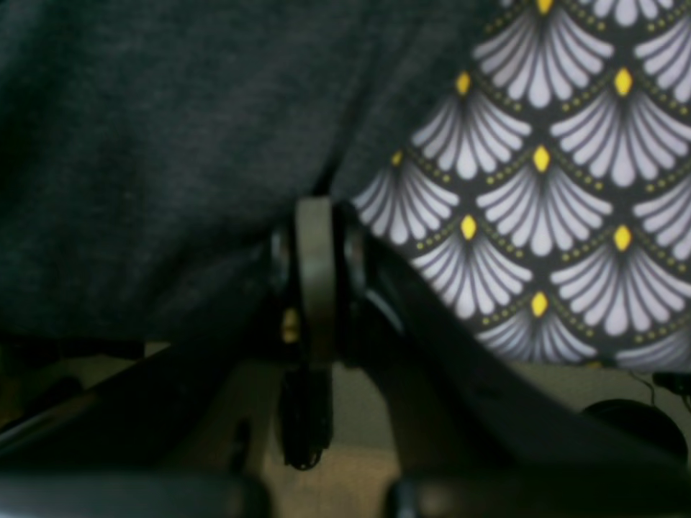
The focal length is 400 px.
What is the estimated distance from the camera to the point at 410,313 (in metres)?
0.07

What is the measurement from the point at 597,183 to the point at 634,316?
36 mm

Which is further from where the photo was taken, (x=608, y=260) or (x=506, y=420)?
(x=608, y=260)

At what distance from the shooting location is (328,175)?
0.11m

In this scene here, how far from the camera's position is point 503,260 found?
10.9 centimetres

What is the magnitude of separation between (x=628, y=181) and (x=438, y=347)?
0.07m

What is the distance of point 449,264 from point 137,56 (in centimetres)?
10.6

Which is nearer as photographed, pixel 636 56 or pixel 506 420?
pixel 506 420

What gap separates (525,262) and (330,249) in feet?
0.18

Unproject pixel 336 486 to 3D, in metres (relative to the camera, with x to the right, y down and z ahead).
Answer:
(-0.020, 0.502, 0.866)

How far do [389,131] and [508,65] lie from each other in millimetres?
34

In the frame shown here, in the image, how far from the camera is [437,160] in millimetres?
108

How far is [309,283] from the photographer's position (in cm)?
9.1

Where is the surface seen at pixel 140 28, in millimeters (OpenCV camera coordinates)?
(-59, -66, 110)

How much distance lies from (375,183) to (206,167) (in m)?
0.05

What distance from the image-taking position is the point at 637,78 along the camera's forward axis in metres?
0.10

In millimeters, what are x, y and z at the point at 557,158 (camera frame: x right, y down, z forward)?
(55, -26, 105)

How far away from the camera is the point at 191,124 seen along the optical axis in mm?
110

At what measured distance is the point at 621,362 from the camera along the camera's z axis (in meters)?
0.11

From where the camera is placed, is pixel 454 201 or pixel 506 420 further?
pixel 454 201

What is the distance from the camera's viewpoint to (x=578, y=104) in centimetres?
10.2
